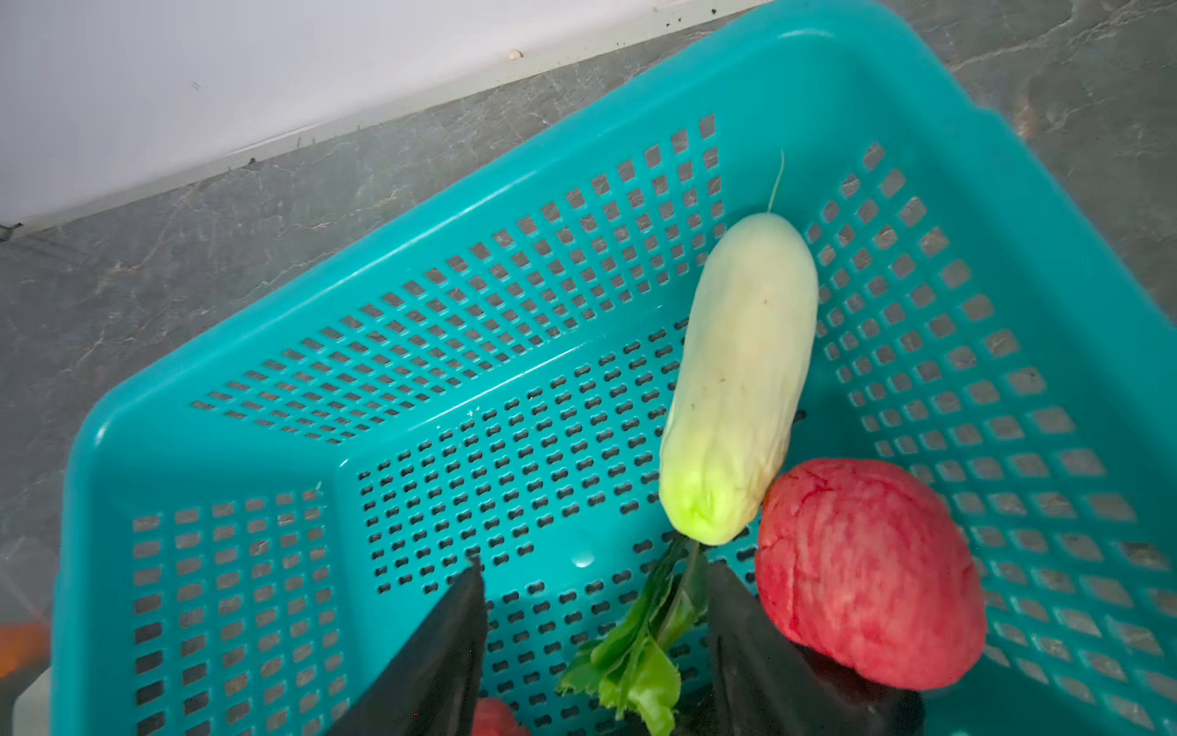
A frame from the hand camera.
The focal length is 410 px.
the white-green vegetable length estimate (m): 0.125
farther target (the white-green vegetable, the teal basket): teal basket
